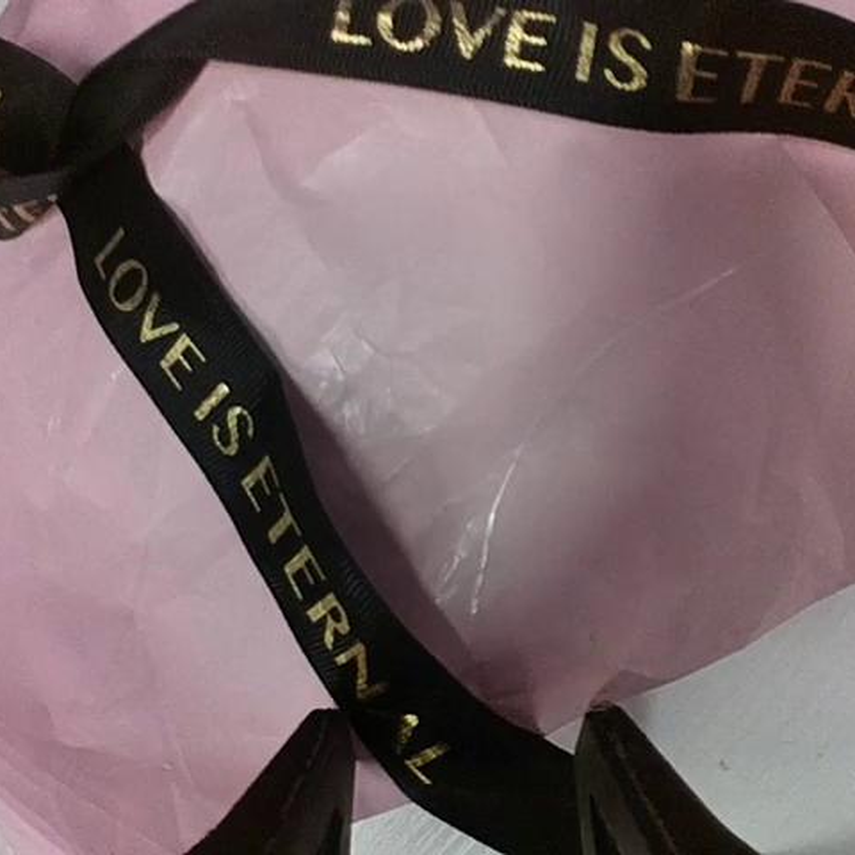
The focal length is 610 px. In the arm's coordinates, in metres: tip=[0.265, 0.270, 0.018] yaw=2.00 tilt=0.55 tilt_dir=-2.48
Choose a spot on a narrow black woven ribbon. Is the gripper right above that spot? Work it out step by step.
Narrow black woven ribbon: pixel (25, 141)
Spot straight below the gripper: (476, 735)
Offset right in the picture: about -0.095 m
Offset up in the picture: about 0.114 m
Picture right, in the arm's axes = (cos(yaw), sin(yaw)) = (cos(2.00), sin(2.00)) = (-0.416, 0.909)
Picture up, in the arm's axes = (-sin(yaw), cos(yaw)) = (-0.909, -0.416)
Move = offset right * picture right + offset up * picture up = -0.095 * (-0.416, 0.909) + 0.114 * (-0.909, -0.416) = (-0.064, -0.134) m
Target = tip + move = (0.265, 0.270) + (-0.064, -0.134) = (0.201, 0.136) m
Distance to move = sqrt((-0.064)^2 + (-0.134)^2) = 0.148 m
Lined up (within 0.02 m)? 0.148 >= 0.02, so no
